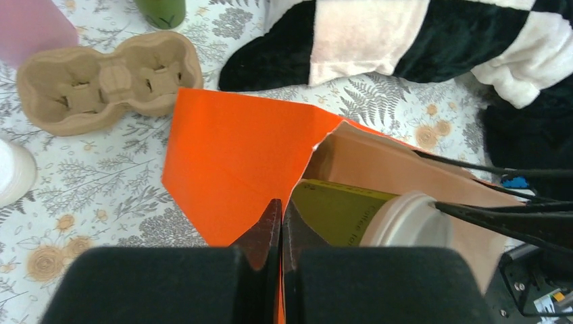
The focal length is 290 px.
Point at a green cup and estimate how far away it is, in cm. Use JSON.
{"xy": [167, 15], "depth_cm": 42.5}
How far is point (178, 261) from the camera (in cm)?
3.3
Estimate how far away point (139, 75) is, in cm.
40.8
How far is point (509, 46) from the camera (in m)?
0.417
